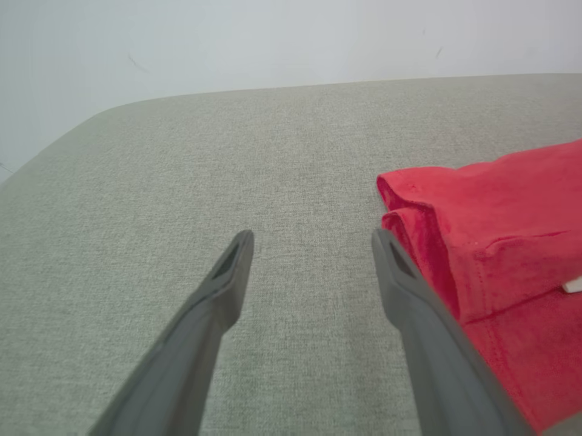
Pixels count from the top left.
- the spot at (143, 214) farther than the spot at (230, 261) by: 12.9 cm
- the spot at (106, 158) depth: 30.0 cm
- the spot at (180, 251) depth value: 19.2 cm
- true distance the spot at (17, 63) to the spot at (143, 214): 63.1 cm
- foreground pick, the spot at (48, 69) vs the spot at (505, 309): The spot at (505, 309)
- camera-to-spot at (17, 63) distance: 58.3 cm
